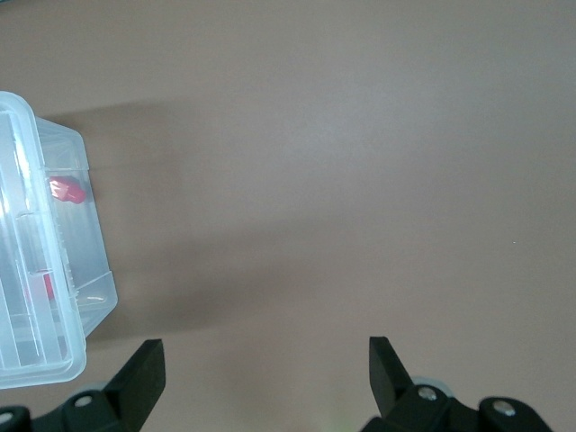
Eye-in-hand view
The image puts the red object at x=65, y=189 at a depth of 57 cm.
